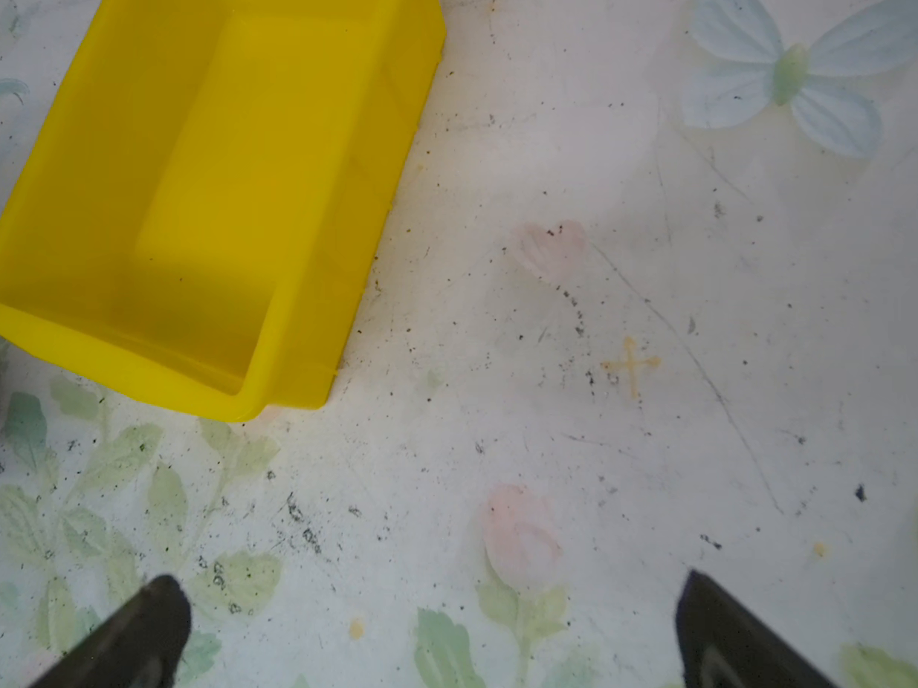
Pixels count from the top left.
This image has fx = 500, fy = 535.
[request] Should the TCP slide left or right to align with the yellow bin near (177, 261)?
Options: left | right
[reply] left
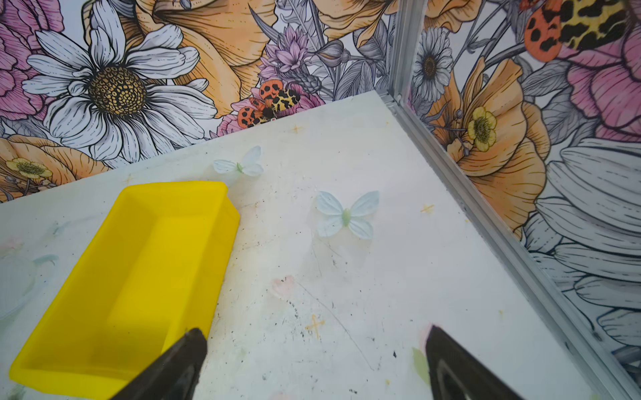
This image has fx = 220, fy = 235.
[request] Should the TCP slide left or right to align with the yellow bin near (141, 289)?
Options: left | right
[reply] left
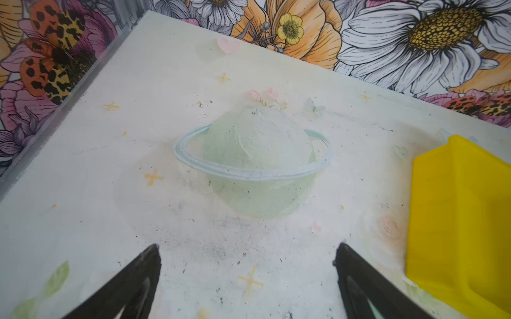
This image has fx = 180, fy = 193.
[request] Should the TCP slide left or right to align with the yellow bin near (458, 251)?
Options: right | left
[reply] right
